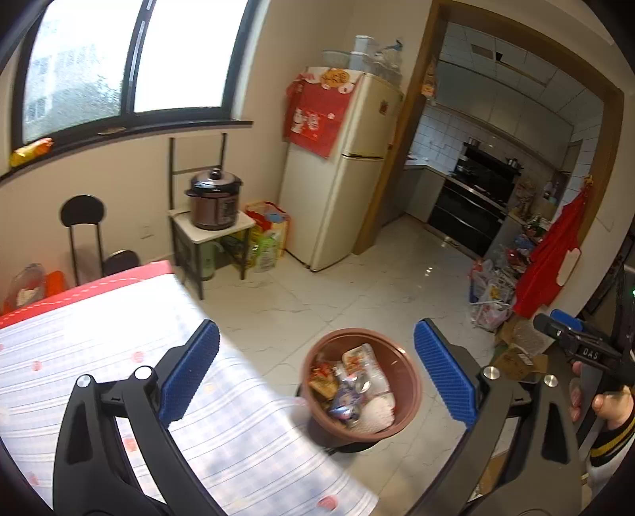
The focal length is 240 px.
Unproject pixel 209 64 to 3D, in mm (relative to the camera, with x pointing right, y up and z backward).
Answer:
(-648, 1137, -1024)

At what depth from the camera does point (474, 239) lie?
260.6 cm

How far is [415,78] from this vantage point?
4.170 feet

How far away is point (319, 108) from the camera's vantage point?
128.3cm

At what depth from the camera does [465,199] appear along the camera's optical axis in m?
2.537

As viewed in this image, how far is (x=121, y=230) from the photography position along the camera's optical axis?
3.455ft

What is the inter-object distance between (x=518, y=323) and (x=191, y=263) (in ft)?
7.591

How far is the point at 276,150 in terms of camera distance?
164.5 cm

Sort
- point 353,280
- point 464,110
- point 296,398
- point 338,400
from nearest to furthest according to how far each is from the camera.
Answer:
1. point 296,398
2. point 338,400
3. point 353,280
4. point 464,110

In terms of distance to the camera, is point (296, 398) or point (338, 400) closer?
point (296, 398)

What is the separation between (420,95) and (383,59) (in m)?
0.463

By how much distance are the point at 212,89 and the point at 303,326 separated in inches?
61.36

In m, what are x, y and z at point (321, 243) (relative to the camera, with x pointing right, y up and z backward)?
(0.025, 0.075, -1.622)

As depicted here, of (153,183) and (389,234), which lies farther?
(389,234)

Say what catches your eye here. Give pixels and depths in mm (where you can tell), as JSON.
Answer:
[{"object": "pressure cooker", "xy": [214, 201], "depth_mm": 1061}, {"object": "tiled floor", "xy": [357, 286], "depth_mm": 1772}, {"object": "tabletop", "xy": [99, 357]}, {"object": "brown bin", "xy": [401, 401], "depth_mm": 451}, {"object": "cream fridge", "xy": [349, 175], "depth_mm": 1390}]

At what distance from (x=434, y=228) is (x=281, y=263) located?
2175 millimetres

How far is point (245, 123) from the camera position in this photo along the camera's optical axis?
1.331 meters

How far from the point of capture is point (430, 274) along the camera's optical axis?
2.159m
